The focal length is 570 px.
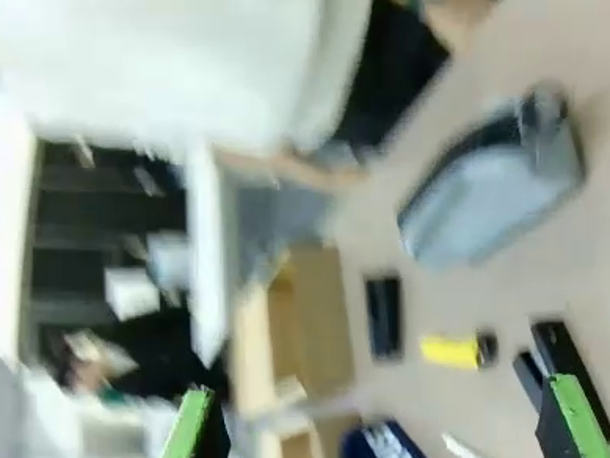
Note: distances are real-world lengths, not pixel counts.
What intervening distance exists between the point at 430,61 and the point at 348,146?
0.202 m

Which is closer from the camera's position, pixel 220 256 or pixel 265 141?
pixel 265 141

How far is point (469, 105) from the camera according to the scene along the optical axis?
0.603 m

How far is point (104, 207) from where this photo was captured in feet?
19.234

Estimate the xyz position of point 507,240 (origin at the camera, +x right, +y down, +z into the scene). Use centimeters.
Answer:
(19.6, 1.0, 53.4)

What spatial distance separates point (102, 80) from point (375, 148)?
1.416 feet

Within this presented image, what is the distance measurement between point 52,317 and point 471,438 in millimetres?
5545

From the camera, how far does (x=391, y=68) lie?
31.41 inches

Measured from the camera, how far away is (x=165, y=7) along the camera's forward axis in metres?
0.686

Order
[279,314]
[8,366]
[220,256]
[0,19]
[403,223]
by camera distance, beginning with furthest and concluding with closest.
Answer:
[8,366] → [220,256] → [279,314] → [0,19] → [403,223]

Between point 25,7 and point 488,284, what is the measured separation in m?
0.674

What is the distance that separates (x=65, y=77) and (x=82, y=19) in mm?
106

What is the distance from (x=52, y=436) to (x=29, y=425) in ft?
0.826

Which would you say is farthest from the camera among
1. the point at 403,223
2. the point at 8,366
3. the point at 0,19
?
the point at 8,366

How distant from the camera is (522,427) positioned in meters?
0.488

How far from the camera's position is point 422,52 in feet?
2.580

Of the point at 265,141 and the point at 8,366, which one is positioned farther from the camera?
the point at 8,366

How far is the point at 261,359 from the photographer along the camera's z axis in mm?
1082

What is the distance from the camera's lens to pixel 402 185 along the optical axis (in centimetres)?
75.3

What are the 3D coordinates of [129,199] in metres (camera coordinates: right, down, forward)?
(-1.891, -0.320, 5.981)

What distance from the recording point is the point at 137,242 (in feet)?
19.395

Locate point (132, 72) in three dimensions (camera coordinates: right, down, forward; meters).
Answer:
(-0.241, -0.217, 0.756)

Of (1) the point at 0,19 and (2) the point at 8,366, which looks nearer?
(1) the point at 0,19
